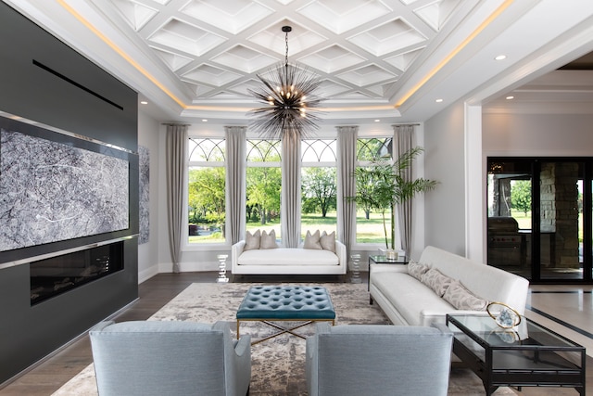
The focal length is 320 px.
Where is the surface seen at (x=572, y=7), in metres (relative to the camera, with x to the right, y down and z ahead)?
(2.18, -1.50, 2.53)

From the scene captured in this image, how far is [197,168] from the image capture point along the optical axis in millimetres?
6816

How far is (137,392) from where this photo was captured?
162 centimetres

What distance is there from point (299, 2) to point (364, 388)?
10.6ft

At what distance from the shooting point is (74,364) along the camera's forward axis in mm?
2838

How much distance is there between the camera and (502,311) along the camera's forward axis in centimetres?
239

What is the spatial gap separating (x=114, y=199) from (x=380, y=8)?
380cm

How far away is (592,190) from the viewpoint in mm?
5598

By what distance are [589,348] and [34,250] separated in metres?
5.34

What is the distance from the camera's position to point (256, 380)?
100 inches

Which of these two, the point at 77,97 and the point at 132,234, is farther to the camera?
the point at 132,234

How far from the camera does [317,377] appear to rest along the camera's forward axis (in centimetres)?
163

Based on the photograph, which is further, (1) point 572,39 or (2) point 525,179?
(2) point 525,179

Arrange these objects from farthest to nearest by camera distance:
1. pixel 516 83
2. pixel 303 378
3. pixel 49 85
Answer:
pixel 516 83, pixel 49 85, pixel 303 378

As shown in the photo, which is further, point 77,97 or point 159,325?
point 77,97

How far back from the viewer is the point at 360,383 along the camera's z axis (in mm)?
1596

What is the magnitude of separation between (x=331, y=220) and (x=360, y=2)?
14.5 feet

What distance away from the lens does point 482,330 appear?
2.36m

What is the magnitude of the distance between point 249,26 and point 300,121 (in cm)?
140

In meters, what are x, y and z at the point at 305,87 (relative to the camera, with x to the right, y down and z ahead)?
(0.12, -1.44, 4.20)

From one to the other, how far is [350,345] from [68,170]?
3.19 m

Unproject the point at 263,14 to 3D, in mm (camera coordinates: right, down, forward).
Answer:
(-347, -1935, 3385)

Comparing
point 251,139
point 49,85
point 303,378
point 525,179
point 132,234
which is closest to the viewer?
point 303,378
